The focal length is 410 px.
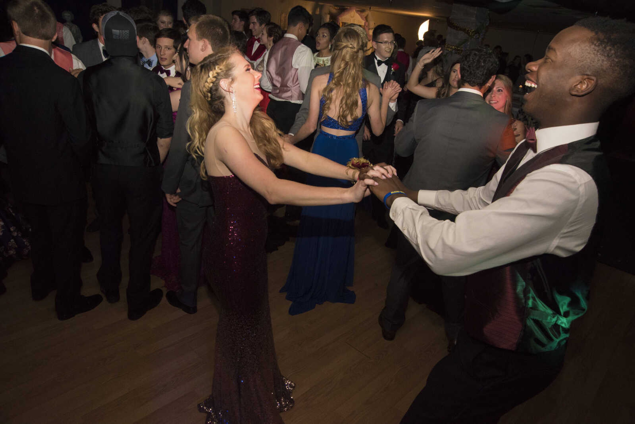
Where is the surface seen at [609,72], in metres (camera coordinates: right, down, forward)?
(0.86, -0.41, 1.21)

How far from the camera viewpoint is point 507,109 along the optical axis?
10.2ft

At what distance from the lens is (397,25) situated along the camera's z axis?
2172 cm

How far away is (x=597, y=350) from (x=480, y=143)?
6.32 ft

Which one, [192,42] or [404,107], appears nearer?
[192,42]

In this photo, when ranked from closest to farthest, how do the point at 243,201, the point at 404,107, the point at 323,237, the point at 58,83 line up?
the point at 243,201
the point at 58,83
the point at 323,237
the point at 404,107

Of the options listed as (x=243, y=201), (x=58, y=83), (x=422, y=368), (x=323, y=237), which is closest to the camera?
(x=243, y=201)

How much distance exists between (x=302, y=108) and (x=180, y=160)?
1036mm

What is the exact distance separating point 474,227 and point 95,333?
2404 millimetres

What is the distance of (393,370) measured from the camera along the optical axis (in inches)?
99.6

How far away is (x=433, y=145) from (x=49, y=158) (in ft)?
7.21

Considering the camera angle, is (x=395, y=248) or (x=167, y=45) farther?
(x=395, y=248)

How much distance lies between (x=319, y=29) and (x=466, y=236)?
14.3ft

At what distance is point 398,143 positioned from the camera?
2.62m

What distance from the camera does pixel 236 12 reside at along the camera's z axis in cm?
661

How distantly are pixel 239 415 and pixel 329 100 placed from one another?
6.48 feet

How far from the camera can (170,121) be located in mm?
2496

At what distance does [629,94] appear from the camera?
1242 mm

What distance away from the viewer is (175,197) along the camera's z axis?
8.42ft

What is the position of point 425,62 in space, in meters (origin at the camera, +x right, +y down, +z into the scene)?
(0.87, -1.20, 3.30)

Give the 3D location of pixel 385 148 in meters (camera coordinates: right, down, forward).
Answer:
(0.74, -0.70, 4.48)

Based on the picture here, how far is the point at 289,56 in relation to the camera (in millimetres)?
4602
